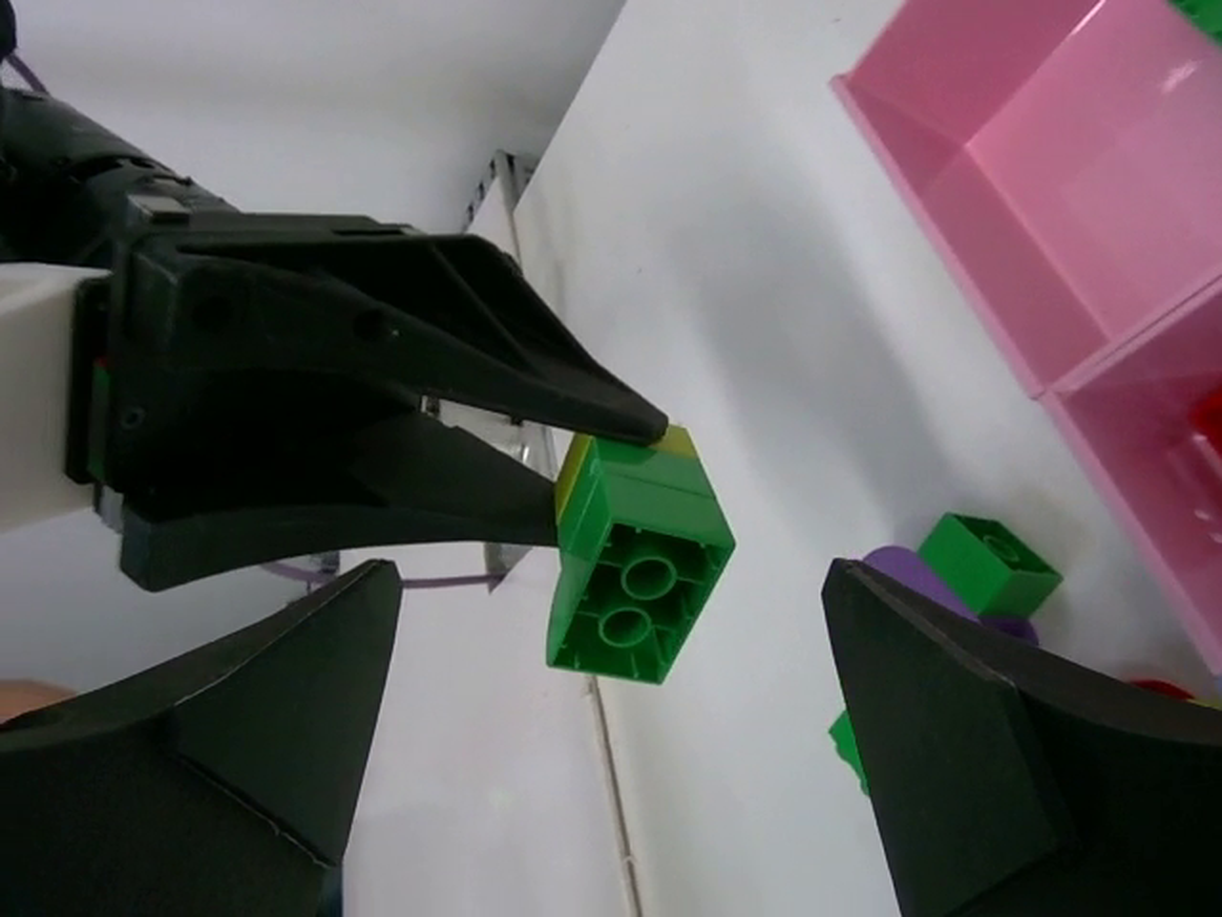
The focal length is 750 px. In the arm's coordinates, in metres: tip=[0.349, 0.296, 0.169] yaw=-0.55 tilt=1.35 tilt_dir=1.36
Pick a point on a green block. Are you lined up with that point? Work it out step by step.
Green block: pixel (999, 577)
Going straight down, the gripper lands at: (1072, 624)
Error right in the picture ~ -0.005 m
Error up in the picture ~ 0.014 m
Picture right, in the arm's axes = (cos(yaw), sin(yaw)) = (cos(-0.55), sin(-0.55)) = (0.853, -0.523)
Picture up, in the arm's axes = (-sin(yaw), cos(yaw)) = (0.523, 0.853)
Move = error right * picture right + error up * picture up = -0.005 * (0.853, -0.523) + 0.014 * (0.523, 0.853) = (0.003, 0.015) m
Target = tip + move = (0.349, 0.296) + (0.003, 0.015) = (0.352, 0.311) m
Length of the move = sqrt(0.003**2 + 0.015**2) = 0.015 m
Lined up (within 0.02 m)? 0.015 < 0.02, so yes
